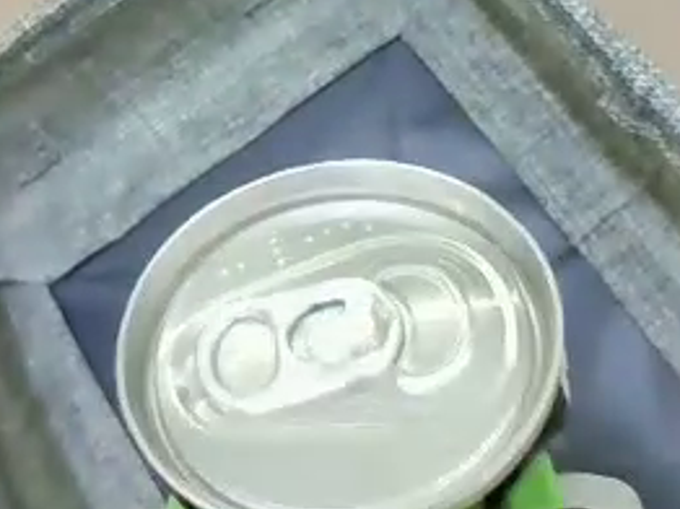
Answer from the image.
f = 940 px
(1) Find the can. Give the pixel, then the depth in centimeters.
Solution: (341, 336), 12 cm
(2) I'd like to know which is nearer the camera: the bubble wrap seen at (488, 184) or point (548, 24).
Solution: Not visible
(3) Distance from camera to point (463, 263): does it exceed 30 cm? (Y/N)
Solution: N
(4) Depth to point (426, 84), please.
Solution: 33 cm
